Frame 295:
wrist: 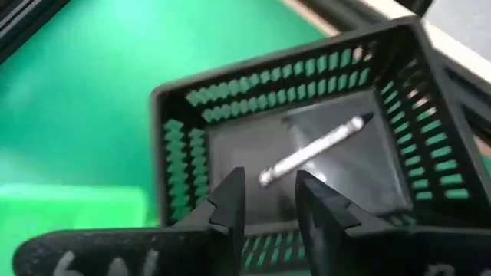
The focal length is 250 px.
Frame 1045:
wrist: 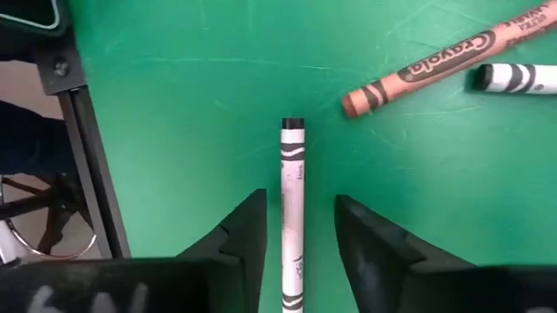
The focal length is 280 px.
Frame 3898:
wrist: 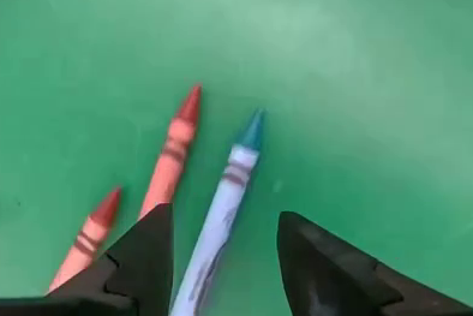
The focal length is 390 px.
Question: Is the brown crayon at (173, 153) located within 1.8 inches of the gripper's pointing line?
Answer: yep

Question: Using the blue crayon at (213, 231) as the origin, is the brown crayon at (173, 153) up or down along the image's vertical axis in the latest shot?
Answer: up

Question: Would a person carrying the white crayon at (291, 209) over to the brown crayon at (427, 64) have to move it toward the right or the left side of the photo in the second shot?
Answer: right

